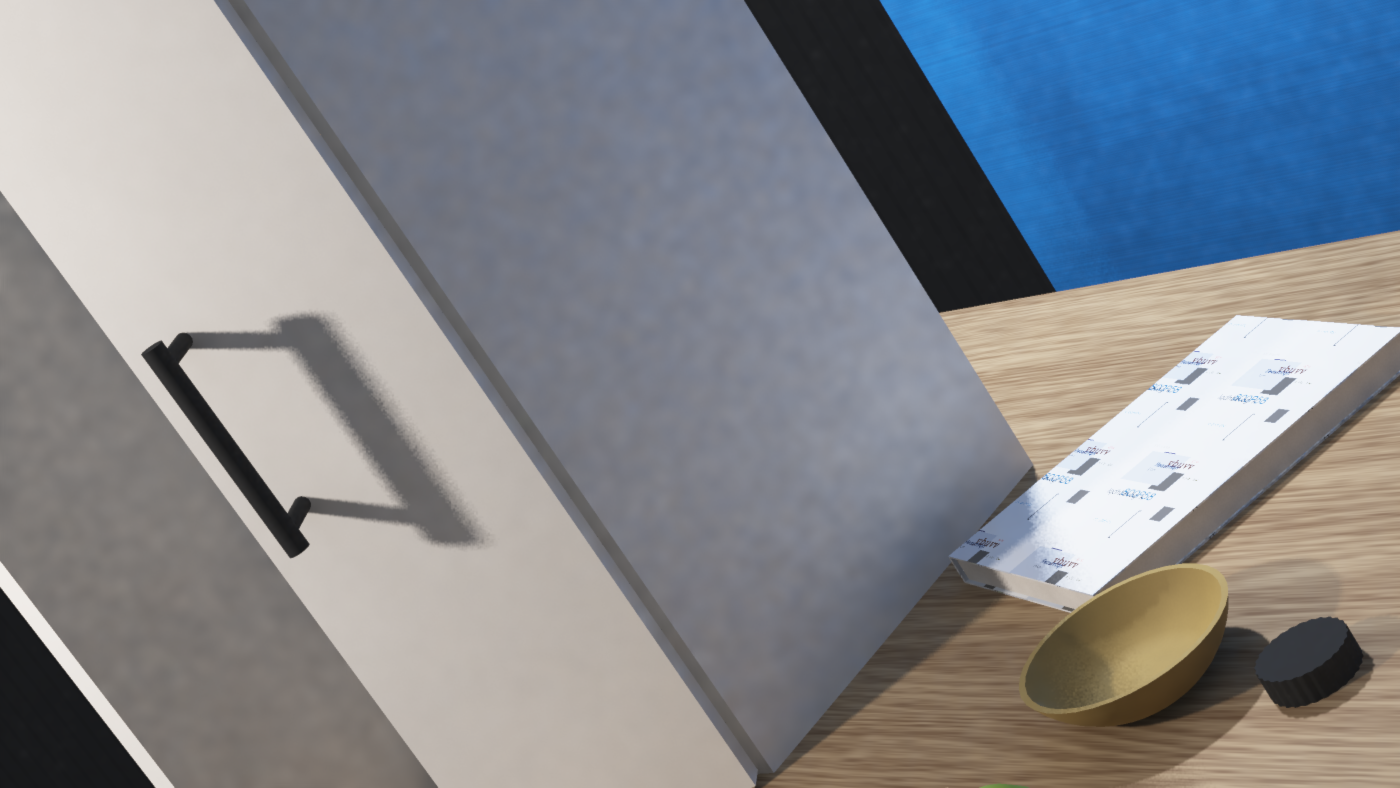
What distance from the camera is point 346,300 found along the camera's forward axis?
45.81 inches

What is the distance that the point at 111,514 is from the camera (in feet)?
4.409

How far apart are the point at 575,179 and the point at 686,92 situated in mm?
84

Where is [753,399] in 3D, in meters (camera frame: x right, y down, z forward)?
(0.025, 0.003, 1.271)

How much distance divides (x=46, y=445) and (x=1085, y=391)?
0.542 meters

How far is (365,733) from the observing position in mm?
1426

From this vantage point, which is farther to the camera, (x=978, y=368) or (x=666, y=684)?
(x=978, y=368)

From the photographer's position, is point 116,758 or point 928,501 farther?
point 116,758

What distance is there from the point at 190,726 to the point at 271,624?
0.076 meters

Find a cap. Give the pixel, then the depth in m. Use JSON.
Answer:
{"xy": [1309, 662], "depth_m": 1.030}

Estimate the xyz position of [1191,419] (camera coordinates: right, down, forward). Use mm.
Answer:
(235, 12, 1277)

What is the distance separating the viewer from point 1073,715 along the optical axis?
1.076 metres

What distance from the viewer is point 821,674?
4.177 feet

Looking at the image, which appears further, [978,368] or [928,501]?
[978,368]

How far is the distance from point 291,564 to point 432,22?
254 millimetres

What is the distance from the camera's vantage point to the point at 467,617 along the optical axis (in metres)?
1.219

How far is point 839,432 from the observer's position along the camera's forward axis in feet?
4.275

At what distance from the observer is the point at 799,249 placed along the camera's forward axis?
51.34 inches
